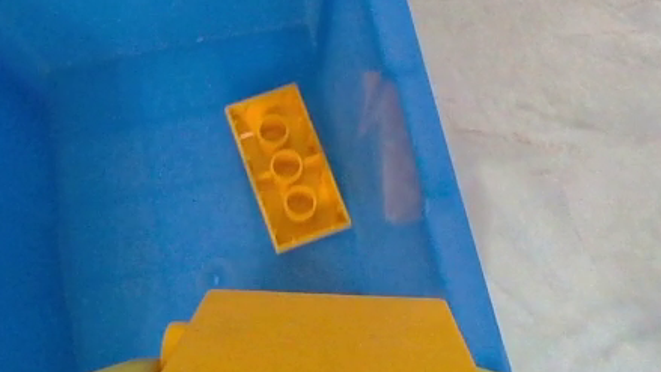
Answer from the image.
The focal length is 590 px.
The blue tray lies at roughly 23.9 centimeters from the camera.
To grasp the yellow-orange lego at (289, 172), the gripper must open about 3.2 centimeters.
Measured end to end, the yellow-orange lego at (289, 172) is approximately 6.3 centimeters.
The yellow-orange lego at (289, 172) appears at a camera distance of 24.1 centimeters.
